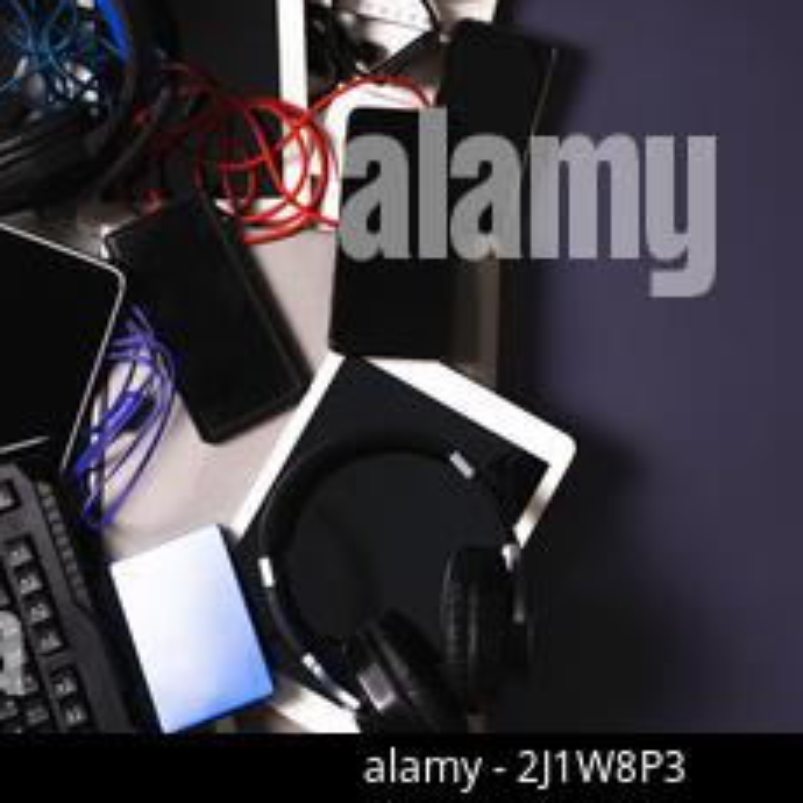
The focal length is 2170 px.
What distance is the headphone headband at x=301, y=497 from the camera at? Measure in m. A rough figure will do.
1.3 m.

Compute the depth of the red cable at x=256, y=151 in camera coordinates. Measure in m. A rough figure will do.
1.3 m.

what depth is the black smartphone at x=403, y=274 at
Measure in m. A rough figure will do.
1.3 m.

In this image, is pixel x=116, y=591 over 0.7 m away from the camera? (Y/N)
Y.

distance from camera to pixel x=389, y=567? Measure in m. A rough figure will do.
1.3 m.

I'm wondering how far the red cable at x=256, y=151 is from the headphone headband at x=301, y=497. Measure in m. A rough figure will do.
0.2 m.

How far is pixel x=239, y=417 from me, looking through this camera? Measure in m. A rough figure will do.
1.3 m.

